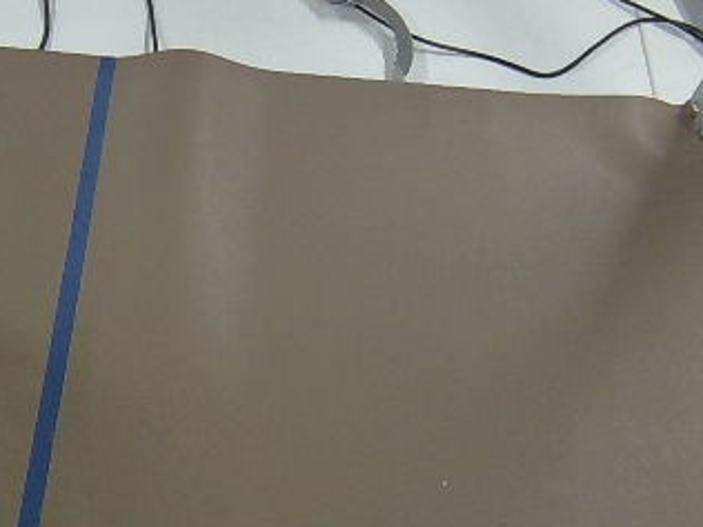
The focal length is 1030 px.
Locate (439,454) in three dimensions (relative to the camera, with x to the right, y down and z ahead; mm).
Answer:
(44, 96, 522)

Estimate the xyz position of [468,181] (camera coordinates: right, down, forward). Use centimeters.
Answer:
(6.8, -4.8, 62.4)

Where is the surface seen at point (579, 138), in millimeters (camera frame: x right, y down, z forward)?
(138, -75, 655)

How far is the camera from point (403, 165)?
62.3 centimetres

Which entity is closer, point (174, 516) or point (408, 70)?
point (174, 516)

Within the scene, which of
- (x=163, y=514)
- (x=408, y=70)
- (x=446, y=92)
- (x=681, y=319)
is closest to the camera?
(x=163, y=514)

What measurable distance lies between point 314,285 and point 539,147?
175mm

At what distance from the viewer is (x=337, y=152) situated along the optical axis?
2.037 ft

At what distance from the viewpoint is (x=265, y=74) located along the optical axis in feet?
2.119

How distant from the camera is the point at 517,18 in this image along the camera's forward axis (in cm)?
87.0

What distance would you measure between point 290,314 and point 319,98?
0.156 metres

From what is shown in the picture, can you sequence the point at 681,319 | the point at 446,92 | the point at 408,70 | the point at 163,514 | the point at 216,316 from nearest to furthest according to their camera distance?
the point at 163,514 < the point at 216,316 < the point at 681,319 < the point at 446,92 < the point at 408,70

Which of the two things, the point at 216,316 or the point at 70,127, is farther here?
the point at 70,127

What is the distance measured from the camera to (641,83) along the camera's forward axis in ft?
2.776

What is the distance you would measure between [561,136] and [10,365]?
0.357 metres

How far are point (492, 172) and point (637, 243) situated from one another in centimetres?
9.2

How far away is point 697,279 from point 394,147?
0.615ft

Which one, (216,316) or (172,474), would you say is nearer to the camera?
(172,474)

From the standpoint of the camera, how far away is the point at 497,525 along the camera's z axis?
1.660ft

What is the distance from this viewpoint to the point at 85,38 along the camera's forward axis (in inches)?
31.12

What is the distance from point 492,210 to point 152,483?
25.7cm

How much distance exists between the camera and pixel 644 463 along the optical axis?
0.537m

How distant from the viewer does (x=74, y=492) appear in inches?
18.93
